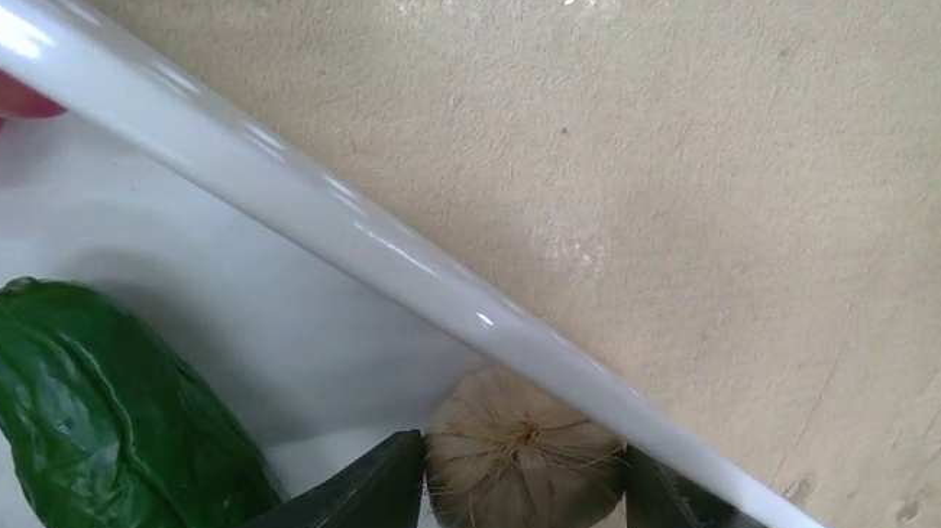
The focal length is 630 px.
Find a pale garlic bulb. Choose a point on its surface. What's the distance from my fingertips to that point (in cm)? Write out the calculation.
Where the fingertips would meet: pixel (523, 447), depth ≈ 14.8 cm
Pale garlic bulb: pixel (526, 465), depth ≈ 13.4 cm
Ahead = object depth - fingertip depth = 13.4 - 14.8 = -1.4 cm
Right of the fingertips ≈ 0.1 cm
Down from the fingertips ≈ 0.2 cm
Distance = sqrt(ahead^2 + right^2 + down^2) = sqrt((-1.4)^2 + 0.1^2 + 0.2^2) = 1.4 cm
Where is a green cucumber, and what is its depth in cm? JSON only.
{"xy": [146, 478], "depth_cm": 11.1}
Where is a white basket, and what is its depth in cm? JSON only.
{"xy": [172, 219], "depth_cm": 12.6}
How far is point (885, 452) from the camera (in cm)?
24.9
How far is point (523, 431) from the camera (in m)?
0.14
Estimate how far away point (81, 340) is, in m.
0.10
